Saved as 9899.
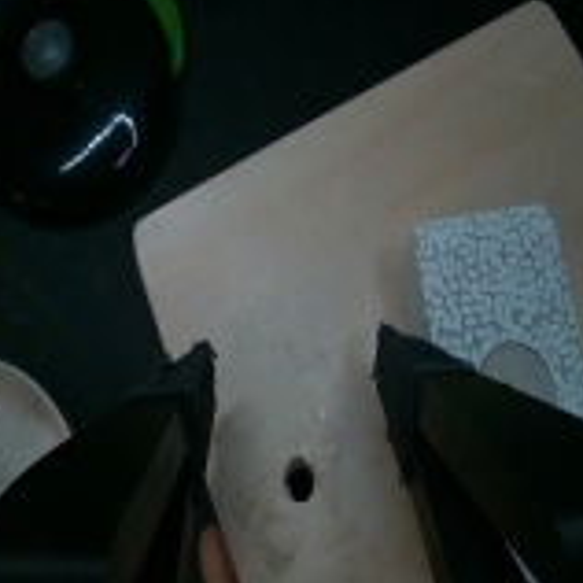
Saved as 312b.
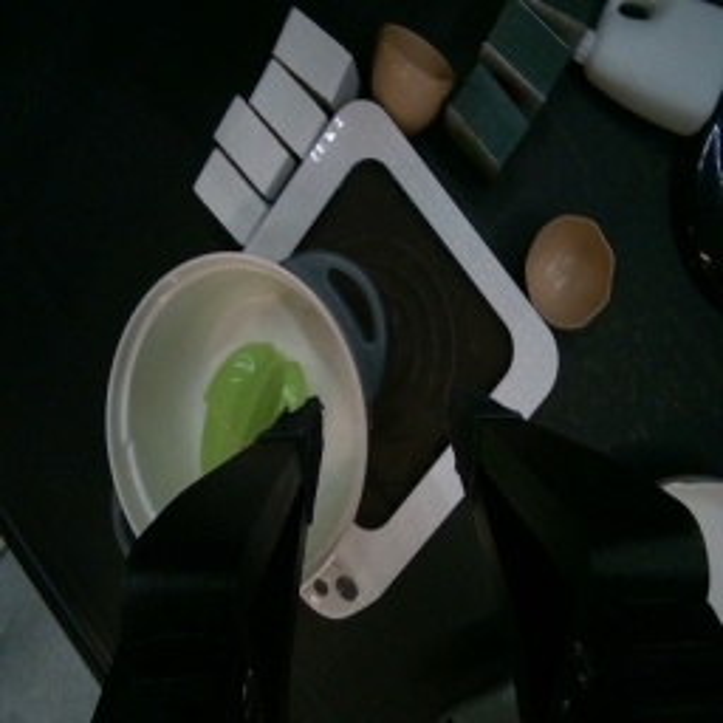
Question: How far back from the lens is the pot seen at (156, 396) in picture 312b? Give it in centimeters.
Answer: 20.9 cm

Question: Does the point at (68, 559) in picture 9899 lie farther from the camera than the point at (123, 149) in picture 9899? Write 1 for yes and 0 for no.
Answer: 0

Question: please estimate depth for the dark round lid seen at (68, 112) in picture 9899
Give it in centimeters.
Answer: 28.8 cm

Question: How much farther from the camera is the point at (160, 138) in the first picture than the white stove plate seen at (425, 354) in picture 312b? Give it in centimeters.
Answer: 5.8 cm

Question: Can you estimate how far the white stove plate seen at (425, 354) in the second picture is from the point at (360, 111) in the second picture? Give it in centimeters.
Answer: 10.2 cm

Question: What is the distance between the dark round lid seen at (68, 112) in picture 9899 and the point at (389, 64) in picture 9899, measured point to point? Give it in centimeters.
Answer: 17.0 cm

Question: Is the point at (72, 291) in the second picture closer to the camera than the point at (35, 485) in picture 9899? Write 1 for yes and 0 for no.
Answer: 0

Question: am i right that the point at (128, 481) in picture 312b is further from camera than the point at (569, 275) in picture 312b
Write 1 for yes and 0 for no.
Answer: 0

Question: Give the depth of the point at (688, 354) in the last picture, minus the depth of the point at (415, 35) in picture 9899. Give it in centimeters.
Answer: -7.2 cm

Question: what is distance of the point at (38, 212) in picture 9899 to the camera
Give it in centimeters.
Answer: 28.7 cm

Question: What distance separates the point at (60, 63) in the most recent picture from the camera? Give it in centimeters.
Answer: 29.1 cm

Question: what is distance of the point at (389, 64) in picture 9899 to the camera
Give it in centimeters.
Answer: 31.8 cm

